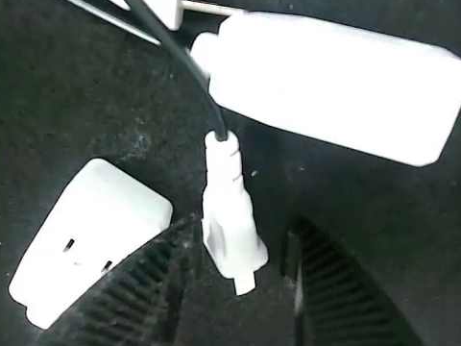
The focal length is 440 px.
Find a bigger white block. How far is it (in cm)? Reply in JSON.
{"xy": [335, 84], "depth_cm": 8.4}
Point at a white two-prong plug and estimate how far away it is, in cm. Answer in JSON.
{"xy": [231, 228], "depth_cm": 11.8}
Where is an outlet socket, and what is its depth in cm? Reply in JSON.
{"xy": [90, 238], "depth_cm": 11.8}
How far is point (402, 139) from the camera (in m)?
0.084
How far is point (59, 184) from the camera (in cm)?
13.2
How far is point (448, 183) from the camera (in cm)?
12.7
